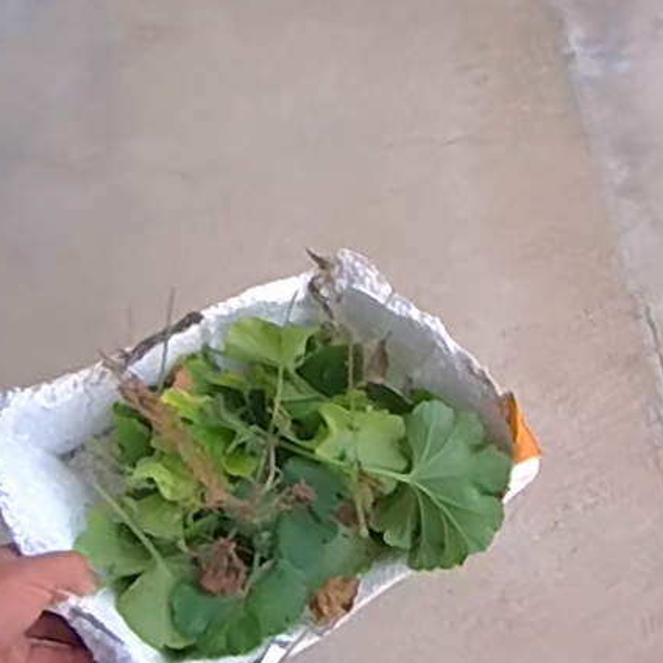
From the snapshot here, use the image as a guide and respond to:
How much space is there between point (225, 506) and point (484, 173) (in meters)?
1.328

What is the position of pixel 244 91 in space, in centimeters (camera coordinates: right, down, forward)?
(-16.8, -46.8, 177.6)

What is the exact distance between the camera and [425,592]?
54.29 inches

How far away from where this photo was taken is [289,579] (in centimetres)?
55.6

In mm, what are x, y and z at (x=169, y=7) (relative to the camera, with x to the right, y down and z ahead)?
(-322, -648, 1832)

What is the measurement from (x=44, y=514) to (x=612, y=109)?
1586 mm

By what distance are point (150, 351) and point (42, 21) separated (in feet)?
4.640

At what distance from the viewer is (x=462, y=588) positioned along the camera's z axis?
4.584 feet

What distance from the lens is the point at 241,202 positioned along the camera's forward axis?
1.587 metres

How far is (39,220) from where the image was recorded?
4.993 feet

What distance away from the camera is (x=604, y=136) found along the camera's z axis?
176.8 centimetres

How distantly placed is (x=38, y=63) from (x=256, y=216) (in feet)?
1.922

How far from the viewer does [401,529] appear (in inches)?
22.42

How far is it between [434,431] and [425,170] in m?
1.222

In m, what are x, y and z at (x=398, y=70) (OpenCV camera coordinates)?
(0.139, -0.525, 1.824)

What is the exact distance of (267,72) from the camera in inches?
71.01

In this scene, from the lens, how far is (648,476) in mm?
1494
